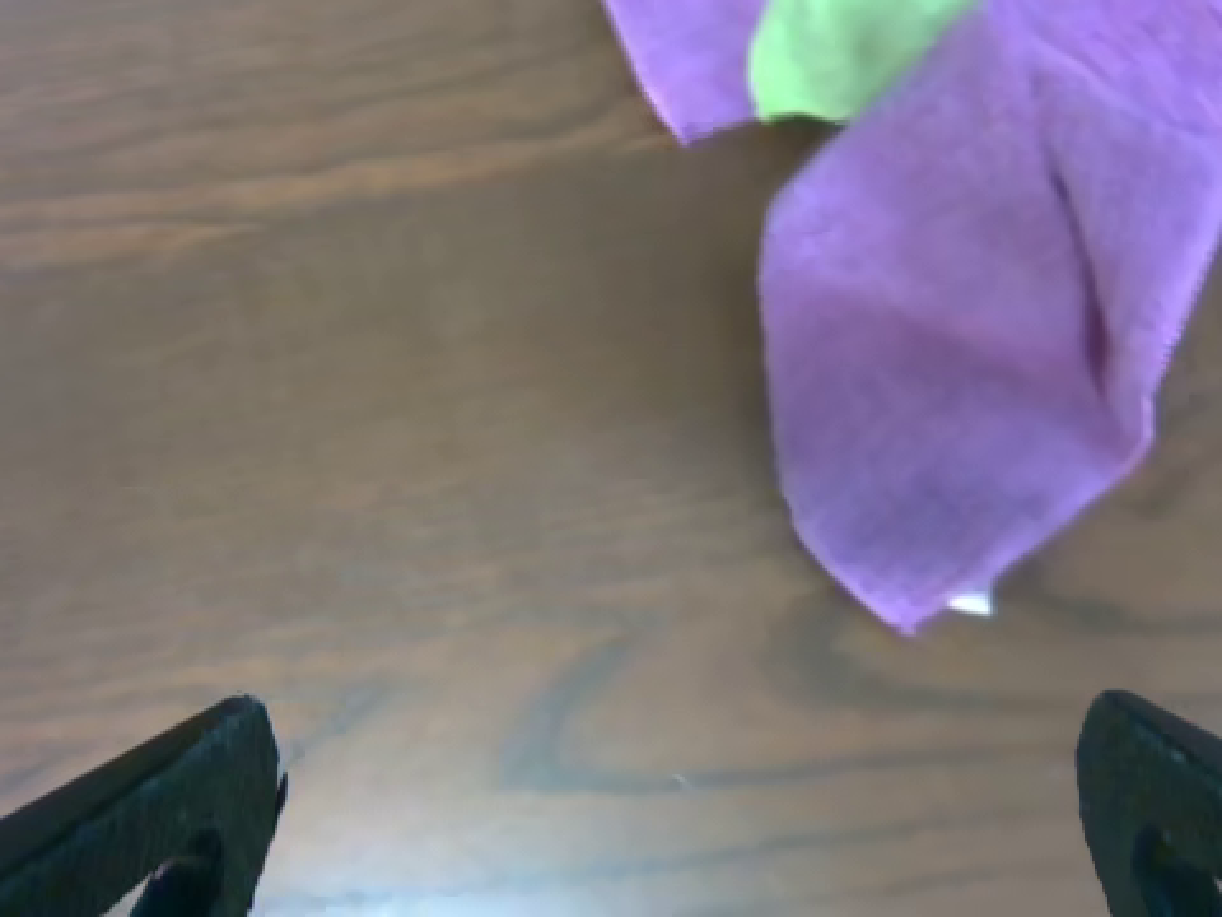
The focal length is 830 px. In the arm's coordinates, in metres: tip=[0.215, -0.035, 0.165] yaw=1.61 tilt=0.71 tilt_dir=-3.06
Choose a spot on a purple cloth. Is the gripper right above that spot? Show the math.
Purple cloth: at (978, 334)
Spot straight below the gripper: (686, 716)
Offset right in the image ~ 0.100 m
Offset up in the image ~ 0.125 m
Image right, in the arm's axes = (cos(yaw), sin(yaw)) = (cos(1.61), sin(1.61)) = (-0.039, 0.999)
Image up, in the arm's axes = (-sin(yaw), cos(yaw)) = (-0.999, -0.039)
Move = offset right * image right + offset up * image up = 0.100 * (-0.039, 0.999) + 0.125 * (-0.999, -0.039) = (-0.129, 0.095) m
Target = tip + move = (0.215, -0.035) + (-0.129, 0.095) = (0.086, 0.060) m
Distance to move = sqrt((-0.129)**2 + 0.095**2) = 0.160 m
Lined up (within 0.02 m)? 0.160 >= 0.02, so no
